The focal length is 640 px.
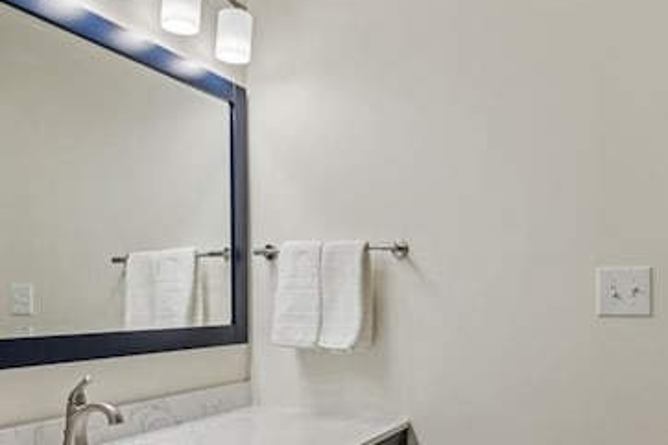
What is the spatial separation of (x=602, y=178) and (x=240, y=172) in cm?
107

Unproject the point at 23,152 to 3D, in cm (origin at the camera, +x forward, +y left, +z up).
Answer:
(145, 68, 15)

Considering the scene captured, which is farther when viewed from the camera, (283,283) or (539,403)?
(283,283)

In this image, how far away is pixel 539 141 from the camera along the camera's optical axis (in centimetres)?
166

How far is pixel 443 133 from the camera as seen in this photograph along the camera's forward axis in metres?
1.79

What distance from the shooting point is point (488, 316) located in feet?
5.51

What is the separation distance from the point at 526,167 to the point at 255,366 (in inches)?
40.4

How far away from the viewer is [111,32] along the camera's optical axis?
1.67 m

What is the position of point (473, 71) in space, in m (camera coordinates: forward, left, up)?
(1.76, -0.38, 0.41)

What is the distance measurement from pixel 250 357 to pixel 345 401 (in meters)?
0.36

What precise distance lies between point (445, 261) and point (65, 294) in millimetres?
962

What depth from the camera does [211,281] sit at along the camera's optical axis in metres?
1.92

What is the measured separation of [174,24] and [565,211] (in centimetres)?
113

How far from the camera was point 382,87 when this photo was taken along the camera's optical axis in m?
1.89

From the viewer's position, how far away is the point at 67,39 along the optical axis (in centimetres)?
157

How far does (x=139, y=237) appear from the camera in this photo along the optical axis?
172 centimetres

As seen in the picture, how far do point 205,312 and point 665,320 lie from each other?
48.5 inches

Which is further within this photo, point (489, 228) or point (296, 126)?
point (296, 126)

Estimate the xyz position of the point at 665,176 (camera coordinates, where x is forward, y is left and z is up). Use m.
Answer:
(1.51, -0.79, 0.11)

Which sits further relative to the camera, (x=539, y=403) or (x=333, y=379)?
(x=333, y=379)

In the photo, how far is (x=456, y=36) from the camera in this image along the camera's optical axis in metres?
1.80
